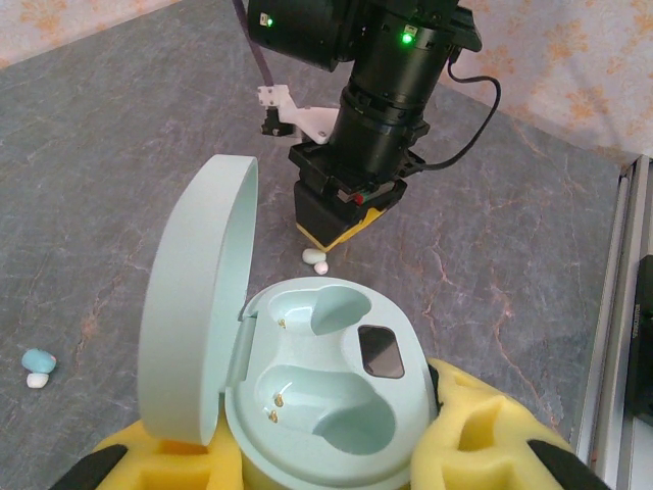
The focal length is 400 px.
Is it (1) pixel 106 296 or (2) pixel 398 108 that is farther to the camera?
(1) pixel 106 296

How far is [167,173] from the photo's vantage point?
0.415 meters

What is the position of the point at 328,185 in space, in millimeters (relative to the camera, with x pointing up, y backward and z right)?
(43, -287, 5)

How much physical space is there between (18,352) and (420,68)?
13.33 inches

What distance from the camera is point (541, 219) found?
45.9cm

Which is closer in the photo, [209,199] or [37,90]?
[209,199]

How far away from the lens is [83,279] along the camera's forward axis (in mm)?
330

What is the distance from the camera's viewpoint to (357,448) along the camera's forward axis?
0.233ft

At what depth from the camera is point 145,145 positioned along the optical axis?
0.434m

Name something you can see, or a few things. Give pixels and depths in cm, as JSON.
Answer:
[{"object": "open mint-green charging case", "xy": [337, 393], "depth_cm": 7.7}, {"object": "lid", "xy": [199, 306], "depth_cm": 5.7}]

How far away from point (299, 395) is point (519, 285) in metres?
0.378

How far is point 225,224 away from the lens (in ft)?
0.209

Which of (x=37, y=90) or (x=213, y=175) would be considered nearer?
(x=213, y=175)

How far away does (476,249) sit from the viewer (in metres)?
0.416

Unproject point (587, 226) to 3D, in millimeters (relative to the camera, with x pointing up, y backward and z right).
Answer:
(23, -466, 311)

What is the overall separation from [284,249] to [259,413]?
31.3cm

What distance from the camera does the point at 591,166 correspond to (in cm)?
53.9

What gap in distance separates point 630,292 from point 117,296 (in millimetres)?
494
